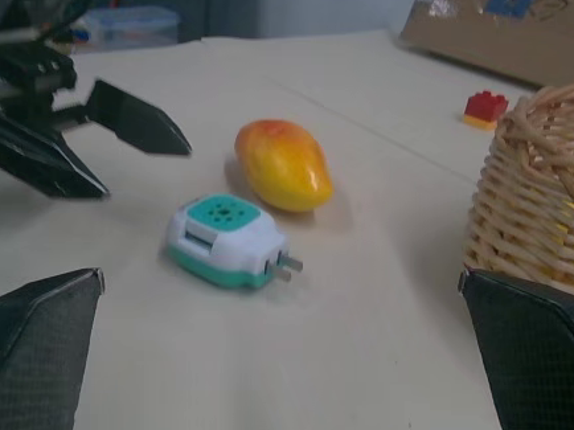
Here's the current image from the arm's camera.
1. In this image, is pixel column 294, row 424 over 45 centimeters away from the camera? Reply YES or NO.
NO
2. what is distance of pixel column 271, row 393 to the camera
22.2 centimeters
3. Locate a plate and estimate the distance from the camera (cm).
I can't tell, because I don't see any plate.
4. When you look at this picture and think about how far things are from the camera, which would you say is nearer, the gadget or pixel column 312, row 158?
The gadget
